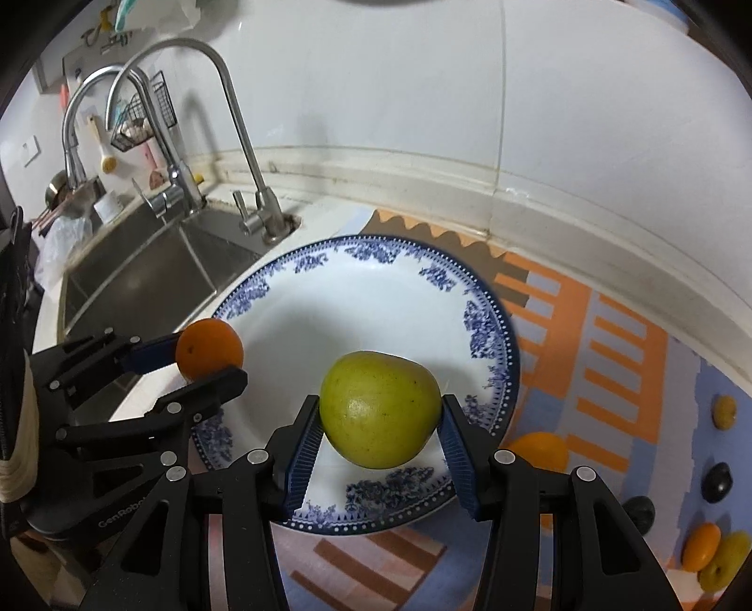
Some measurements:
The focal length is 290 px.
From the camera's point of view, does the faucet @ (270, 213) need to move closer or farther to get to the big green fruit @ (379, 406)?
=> closer
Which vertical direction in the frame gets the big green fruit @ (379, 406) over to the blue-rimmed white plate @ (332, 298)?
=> up
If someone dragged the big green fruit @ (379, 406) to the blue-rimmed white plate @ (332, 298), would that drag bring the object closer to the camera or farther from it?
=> farther
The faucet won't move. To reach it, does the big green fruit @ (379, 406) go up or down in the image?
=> up
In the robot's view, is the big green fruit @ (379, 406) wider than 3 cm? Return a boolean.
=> true
